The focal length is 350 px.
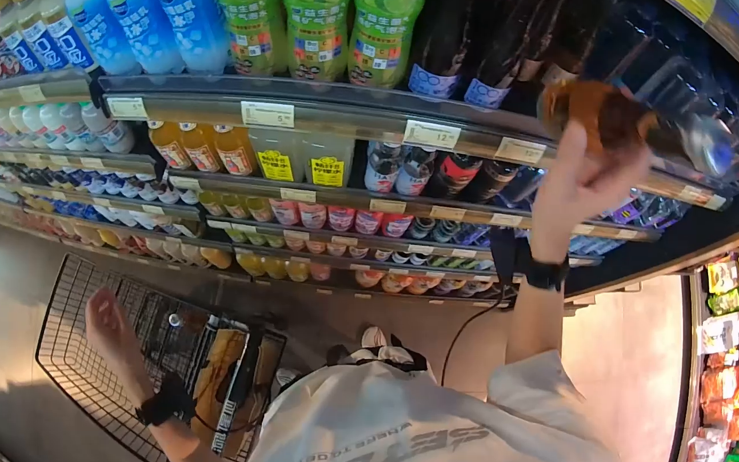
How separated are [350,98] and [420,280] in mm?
953

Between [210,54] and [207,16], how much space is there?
52 millimetres

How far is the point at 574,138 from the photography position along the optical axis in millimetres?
235

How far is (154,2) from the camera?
256mm

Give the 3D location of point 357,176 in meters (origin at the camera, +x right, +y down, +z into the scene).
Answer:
(-0.023, -0.103, 0.653)

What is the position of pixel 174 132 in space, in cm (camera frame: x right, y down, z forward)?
(-32.2, -15.7, 49.8)

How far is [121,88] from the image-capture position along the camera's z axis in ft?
1.16

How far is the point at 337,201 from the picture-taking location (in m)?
0.64

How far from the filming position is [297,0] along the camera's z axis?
25.2 cm

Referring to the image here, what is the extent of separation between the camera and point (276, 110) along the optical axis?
0.38m

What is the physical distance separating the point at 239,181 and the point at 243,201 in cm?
17.4

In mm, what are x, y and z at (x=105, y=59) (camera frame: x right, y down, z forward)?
(-322, -202, 298)

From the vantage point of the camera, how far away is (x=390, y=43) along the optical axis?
0.30m

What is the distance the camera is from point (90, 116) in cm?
42.4

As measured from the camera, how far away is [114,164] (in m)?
0.56
